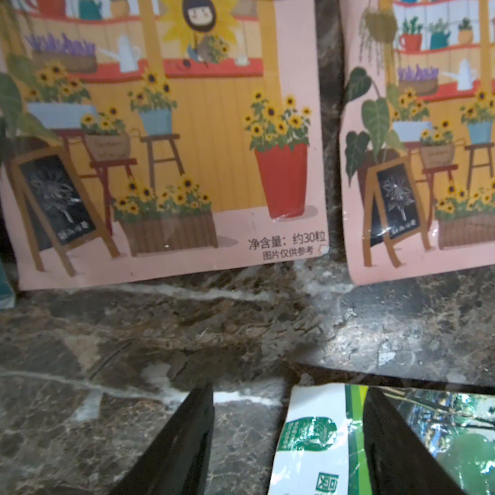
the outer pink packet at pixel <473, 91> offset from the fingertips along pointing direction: 5.7 cm
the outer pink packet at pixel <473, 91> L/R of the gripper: Right
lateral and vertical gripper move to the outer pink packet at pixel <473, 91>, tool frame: Right by 7.2 cm / up by 9.0 cm
